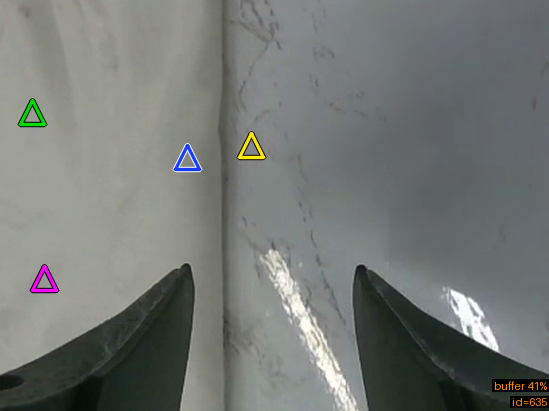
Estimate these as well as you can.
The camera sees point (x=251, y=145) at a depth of 17.8 cm.
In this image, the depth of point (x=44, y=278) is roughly 28.3 cm.
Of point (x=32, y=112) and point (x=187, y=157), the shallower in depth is point (x=187, y=157).
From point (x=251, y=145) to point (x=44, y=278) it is 16.8 cm.
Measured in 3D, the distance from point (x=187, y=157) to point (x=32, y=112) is 9.9 cm.
